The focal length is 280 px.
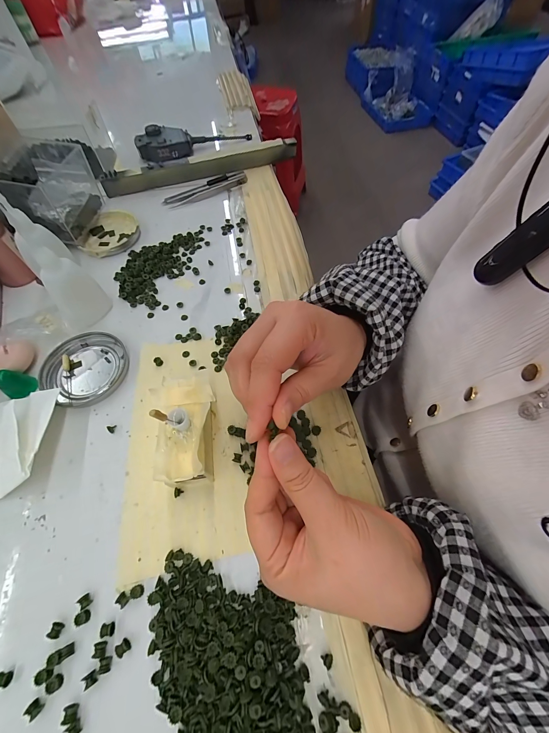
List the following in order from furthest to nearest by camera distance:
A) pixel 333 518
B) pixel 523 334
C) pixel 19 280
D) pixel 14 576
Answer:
1. pixel 19 280
2. pixel 14 576
3. pixel 523 334
4. pixel 333 518

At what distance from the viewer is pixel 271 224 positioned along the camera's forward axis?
1.242 feet

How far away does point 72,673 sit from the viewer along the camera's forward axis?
17.6 cm

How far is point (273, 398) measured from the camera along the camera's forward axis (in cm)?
15.9

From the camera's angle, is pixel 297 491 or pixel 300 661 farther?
pixel 300 661

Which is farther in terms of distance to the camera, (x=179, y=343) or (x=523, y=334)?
(x=179, y=343)

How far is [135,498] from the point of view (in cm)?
22.5

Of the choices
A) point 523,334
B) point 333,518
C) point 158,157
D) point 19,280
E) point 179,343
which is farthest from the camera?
point 158,157

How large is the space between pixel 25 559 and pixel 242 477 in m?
0.16

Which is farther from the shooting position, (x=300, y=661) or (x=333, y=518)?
(x=300, y=661)

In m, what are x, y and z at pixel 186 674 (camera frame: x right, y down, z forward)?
(-0.052, 0.181, 0.168)

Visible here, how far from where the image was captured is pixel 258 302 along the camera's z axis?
1.047ft

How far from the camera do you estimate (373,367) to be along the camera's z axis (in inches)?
8.88

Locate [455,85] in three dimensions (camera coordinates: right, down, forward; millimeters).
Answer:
(1179, -1829, 1856)

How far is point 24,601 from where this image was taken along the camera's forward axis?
0.20 metres

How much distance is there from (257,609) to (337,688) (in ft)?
0.20

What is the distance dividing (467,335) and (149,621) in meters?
0.29

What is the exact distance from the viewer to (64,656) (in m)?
0.18

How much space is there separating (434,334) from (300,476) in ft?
0.54

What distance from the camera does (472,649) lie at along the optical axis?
4.84 inches

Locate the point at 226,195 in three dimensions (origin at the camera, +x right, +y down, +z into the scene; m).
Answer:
(-0.071, -0.254, 0.424)

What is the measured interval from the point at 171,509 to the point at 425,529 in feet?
0.59

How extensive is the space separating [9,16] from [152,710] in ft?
3.85
